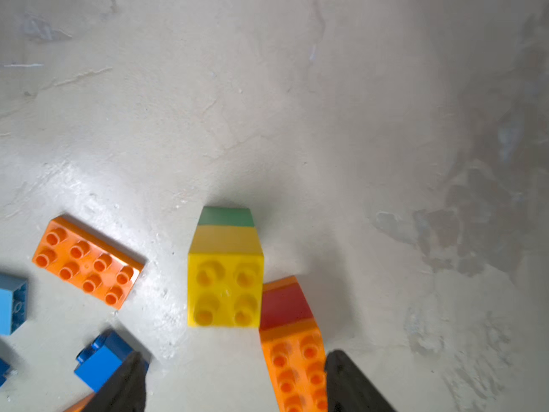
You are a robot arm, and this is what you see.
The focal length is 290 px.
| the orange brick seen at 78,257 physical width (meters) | 0.03 |
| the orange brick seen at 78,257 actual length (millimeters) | 62 |
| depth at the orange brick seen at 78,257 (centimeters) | 18 |
